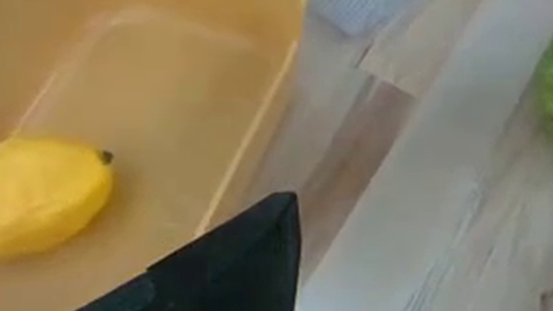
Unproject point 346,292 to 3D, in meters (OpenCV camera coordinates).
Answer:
(0.032, 0.060, 0.281)

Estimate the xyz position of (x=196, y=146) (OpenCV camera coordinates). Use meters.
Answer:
(-0.036, -0.005, 0.315)

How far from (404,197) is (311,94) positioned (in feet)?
0.236

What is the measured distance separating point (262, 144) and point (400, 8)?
0.375ft

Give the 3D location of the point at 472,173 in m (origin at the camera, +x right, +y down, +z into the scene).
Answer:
(0.094, 0.009, 0.293)

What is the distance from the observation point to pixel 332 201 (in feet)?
0.977

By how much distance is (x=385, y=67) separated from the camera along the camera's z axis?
32.3 centimetres

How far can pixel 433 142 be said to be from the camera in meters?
0.302

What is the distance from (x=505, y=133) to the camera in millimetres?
298

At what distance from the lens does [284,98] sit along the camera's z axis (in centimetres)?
28.6

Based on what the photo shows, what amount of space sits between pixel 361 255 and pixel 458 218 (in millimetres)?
48

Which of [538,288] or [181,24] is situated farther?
[181,24]

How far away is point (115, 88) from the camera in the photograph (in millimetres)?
333

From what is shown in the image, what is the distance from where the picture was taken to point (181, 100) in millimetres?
326

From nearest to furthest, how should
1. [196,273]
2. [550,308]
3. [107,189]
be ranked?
[196,273] < [550,308] < [107,189]

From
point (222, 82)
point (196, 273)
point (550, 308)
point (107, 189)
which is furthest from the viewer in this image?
point (222, 82)

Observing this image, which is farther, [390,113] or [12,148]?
[390,113]

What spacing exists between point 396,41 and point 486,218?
106 mm

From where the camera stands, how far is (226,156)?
31.0 centimetres

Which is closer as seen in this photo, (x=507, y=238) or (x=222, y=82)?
(x=507, y=238)

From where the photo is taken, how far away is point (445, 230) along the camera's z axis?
0.933 ft

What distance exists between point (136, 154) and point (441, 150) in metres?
0.146

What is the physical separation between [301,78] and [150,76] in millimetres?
76
